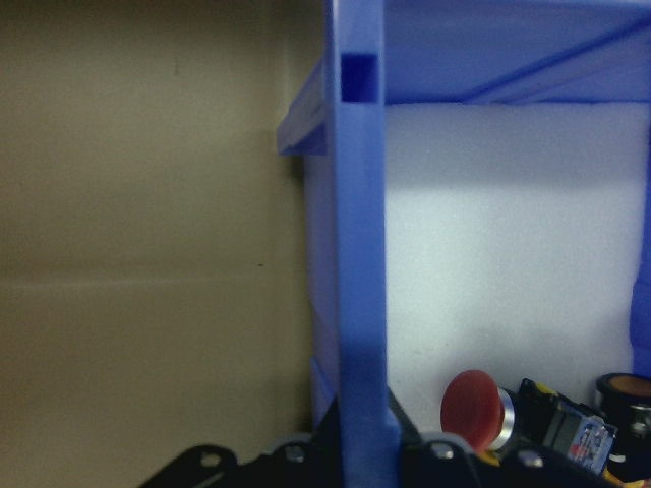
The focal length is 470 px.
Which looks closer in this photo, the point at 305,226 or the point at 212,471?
the point at 212,471

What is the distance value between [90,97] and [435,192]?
0.604ft

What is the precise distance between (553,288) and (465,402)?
0.298 ft

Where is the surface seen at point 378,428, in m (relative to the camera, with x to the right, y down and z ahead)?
(0.012, 0.044, 0.113)

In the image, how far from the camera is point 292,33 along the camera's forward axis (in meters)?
0.25

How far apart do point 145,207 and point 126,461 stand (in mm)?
134

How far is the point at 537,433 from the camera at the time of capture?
24.4 centimetres

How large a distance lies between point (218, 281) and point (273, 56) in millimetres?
121

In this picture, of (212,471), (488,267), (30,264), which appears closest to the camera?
(212,471)

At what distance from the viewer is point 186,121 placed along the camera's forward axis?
0.785 ft

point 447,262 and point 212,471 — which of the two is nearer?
point 212,471

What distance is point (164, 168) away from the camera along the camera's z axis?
239 mm

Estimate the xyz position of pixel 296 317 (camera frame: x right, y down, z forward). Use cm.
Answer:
(-1.8, 4.1, 26.0)

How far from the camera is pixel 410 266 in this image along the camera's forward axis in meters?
0.26

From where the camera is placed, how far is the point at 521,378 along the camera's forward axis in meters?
0.29

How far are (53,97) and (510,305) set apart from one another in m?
0.27

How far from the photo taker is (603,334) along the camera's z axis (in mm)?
300

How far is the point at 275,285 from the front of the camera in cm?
25.6

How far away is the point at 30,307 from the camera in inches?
9.12

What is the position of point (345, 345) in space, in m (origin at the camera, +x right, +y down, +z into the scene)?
(0.004, 0.024, 0.110)

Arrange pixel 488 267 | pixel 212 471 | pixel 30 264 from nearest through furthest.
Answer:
pixel 212 471 < pixel 30 264 < pixel 488 267

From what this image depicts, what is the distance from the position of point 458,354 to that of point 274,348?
10.8 centimetres
